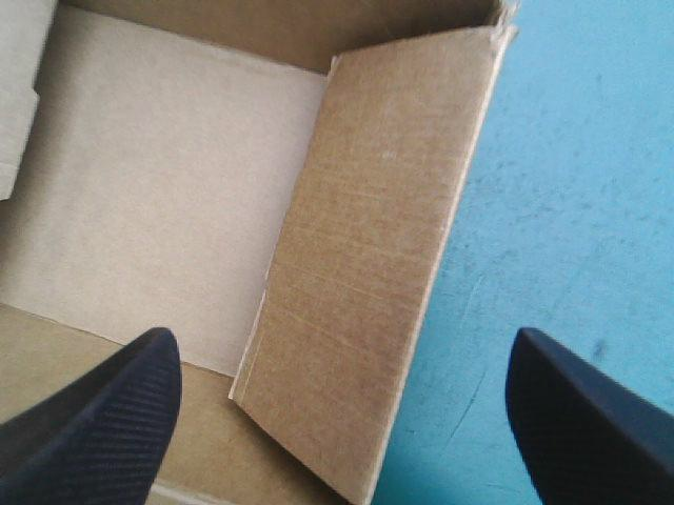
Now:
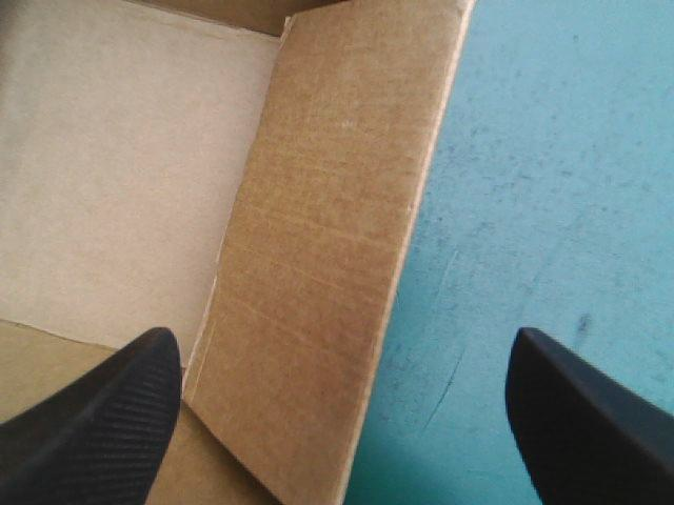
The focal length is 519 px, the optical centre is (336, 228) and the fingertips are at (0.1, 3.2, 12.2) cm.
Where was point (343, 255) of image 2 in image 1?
[382, 269]
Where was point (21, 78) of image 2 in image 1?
[89, 108]
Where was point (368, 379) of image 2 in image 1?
[402, 373]
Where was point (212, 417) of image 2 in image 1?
[260, 412]
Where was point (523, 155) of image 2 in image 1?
[547, 188]
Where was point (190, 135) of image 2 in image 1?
[239, 163]
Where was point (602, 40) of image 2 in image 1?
[625, 81]
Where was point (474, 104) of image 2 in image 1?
[501, 139]
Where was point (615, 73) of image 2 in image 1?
[635, 112]
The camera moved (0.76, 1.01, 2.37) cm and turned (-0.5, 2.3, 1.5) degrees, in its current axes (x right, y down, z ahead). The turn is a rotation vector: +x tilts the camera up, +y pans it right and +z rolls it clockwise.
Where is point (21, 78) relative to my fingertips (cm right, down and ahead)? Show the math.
In image 1: (89, 108)
Lens distortion: small
With the camera's turn undone = (89, 108) rotated by (0.5, -2.3, -1.5) degrees = (59, 108)
Disparity in x = 59 - 21 = 38 px
Pixels from centre = 59 - 336 = -277 px
Depth = (focal length * move right - pixels from centre * move ahead) / disparity = (519 * 0.76 - (-277) * 2.37) / 38 = (394.44 - (-656.49)) / 38 = 1050.93 / 38 = 27.7 cm
Right of the camera ≈ -16.6 cm
Down from the camera ≈ -7.9 cm
Offset = (right, down, depth) - fingertips = (-16.6, -7.9, 27.7) - (0.1, 3.2, 12.2) = (-16.7, -11.1, 15.5) cm
Between the fingers? no
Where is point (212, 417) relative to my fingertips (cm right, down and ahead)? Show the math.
In image 1: (260, 412)
Lens distortion: small
With the camera's turn undone = (260, 412) rotated by (0.5, -2.3, -1.5) degrees = (244, 410)
Disparity in x = 244 - 212 = 32 px
Pixels from centre = 244 - 336 = -92 px
Depth = (focal length * move right - pixels from centre * move ahead) / disparity = (519 * 0.76 - (-92) * 2.37) / 32 = (394.44 - (-218.04)) / 32 = 612.48 / 32 = 19.1 cm
Right of the camera = (x - centre x) * depth / focal length = (212 - 336) * 19.1 / 519 = -4.6 cm
Down from the camera = (y - centre y) * depth / focal length = (417 - 228) * 19.1 / 519 = 7.0 cm
Offset = (right, down, depth) - fingertips = (-4.6, 7.0, 19.1) - (0.1, 3.2, 12.2) = (-4.7, 3.8, 6.9) cm
Between the fingers? no
